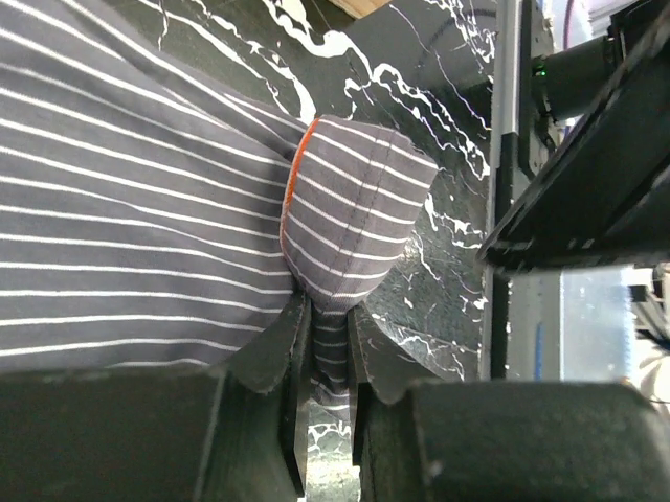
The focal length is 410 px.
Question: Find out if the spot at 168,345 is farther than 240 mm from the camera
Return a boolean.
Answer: false

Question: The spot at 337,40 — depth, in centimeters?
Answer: around 20 cm

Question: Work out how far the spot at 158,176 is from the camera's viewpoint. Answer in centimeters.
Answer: around 13 cm

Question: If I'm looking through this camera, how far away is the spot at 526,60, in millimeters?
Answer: around 389 mm

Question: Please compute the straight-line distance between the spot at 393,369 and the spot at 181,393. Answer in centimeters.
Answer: around 6 cm

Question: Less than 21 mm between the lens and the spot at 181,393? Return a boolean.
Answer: false

